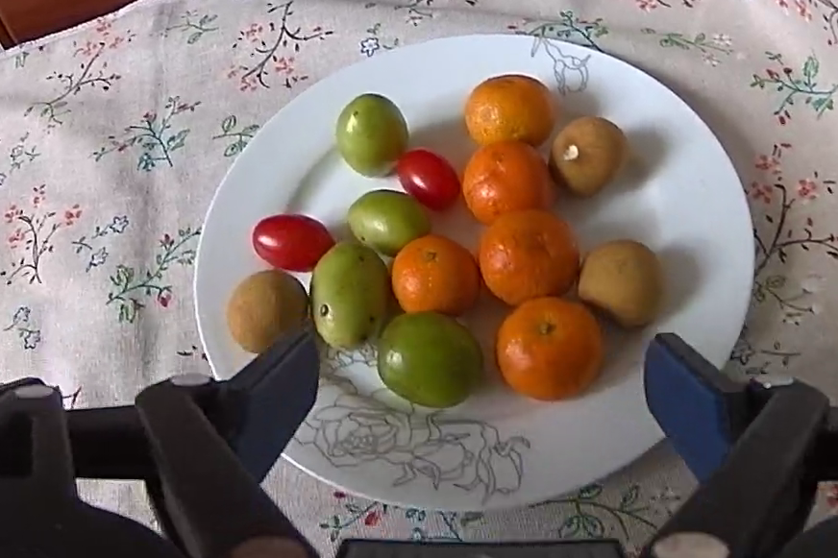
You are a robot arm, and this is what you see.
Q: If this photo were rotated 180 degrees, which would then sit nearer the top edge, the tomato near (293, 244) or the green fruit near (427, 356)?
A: the green fruit
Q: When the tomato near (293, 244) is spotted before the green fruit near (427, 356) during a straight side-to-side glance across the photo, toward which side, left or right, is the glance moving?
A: right
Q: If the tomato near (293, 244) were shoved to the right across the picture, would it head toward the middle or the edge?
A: the middle
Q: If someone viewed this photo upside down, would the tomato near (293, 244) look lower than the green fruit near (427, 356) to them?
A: yes
